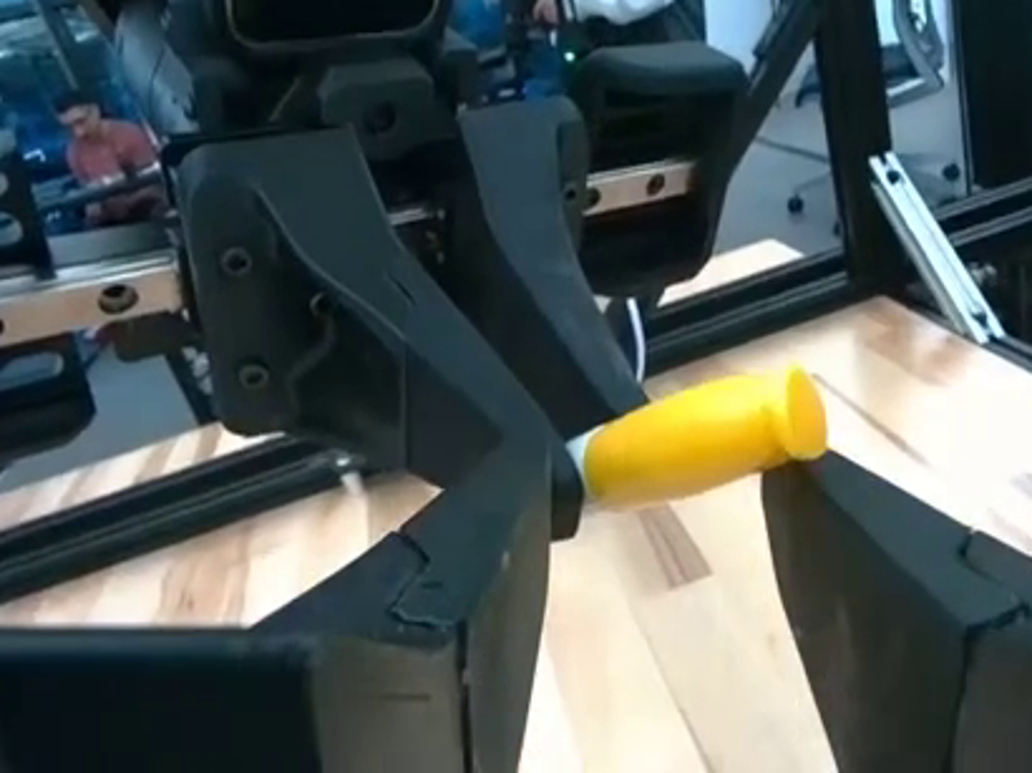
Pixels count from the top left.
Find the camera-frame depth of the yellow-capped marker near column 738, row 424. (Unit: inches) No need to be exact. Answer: around 3 inches
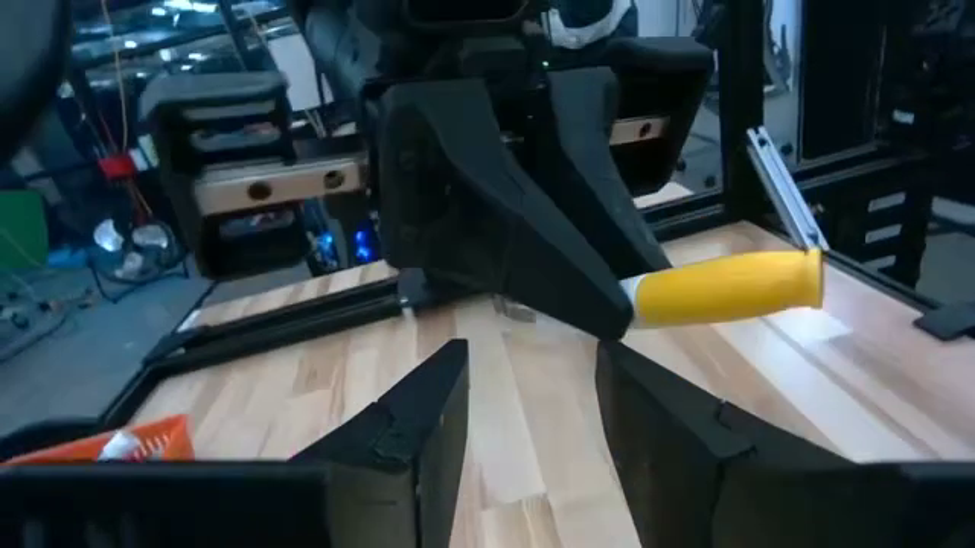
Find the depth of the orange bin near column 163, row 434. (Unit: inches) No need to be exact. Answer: around 15 inches
